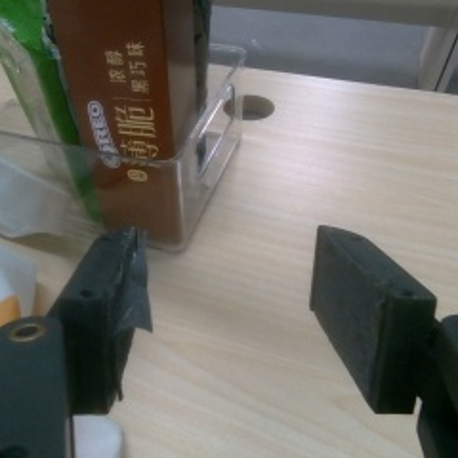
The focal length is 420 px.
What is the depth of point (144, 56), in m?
0.188
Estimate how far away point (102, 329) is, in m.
0.071
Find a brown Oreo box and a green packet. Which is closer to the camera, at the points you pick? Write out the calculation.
Brown Oreo box: pixel (124, 41), depth ≈ 18.4 cm
Green packet: pixel (12, 18), depth ≈ 20.7 cm
Comparison: 18.4 < 20.7
Answer: brown Oreo box
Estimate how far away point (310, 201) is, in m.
0.309
